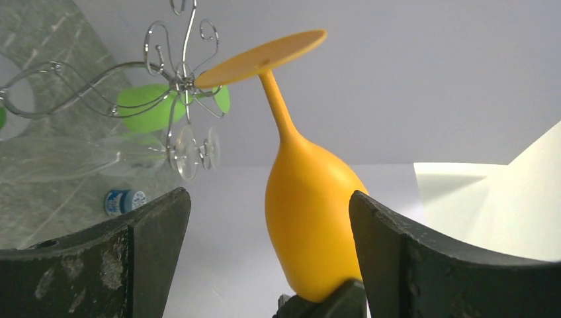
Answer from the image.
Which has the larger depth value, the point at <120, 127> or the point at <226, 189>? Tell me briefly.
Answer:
The point at <226, 189>, by depth.
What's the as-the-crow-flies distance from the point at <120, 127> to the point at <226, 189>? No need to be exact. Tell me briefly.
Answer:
roughly 44cm
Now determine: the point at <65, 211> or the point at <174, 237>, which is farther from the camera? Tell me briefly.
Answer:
It would be the point at <65, 211>.
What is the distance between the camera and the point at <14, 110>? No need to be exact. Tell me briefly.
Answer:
Looks like 42cm.
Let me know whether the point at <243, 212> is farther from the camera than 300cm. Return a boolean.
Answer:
false
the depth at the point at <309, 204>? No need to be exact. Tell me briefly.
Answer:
Roughly 17cm from the viewpoint.
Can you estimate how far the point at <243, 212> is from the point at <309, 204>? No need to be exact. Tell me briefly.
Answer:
I'd say 87cm.
